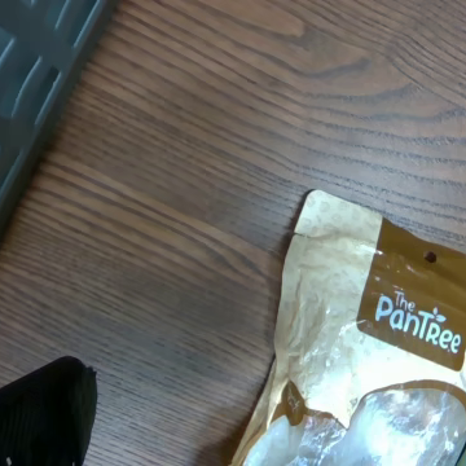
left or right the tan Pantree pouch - right
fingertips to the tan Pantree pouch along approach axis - 10 cm
